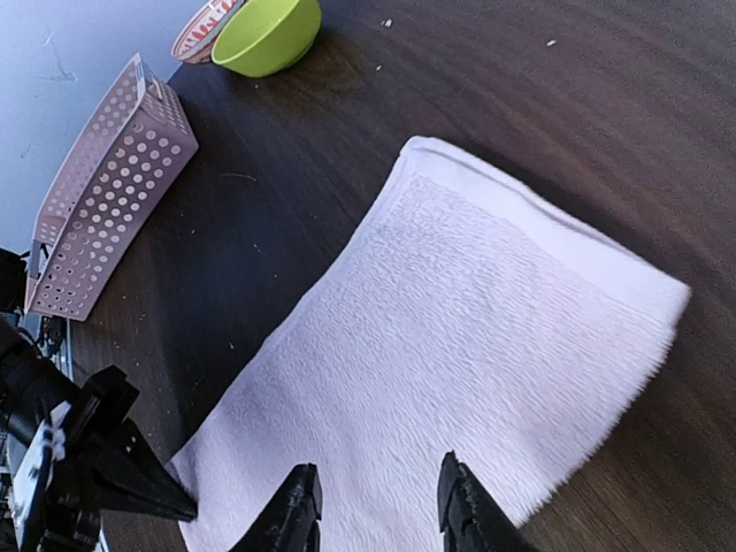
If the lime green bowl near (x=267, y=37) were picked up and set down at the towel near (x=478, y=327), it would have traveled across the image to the right.
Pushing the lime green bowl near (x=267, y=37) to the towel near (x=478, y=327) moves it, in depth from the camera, closer
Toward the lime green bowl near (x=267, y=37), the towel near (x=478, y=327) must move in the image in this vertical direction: up.
